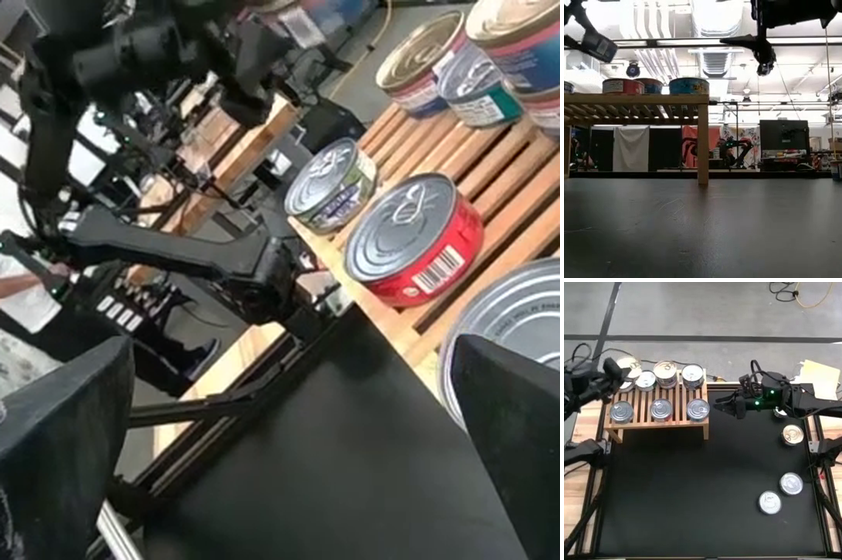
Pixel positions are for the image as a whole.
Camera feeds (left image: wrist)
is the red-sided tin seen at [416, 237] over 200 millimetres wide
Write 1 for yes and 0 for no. 0
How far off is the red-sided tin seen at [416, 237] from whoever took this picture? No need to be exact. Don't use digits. three hundred one millimetres
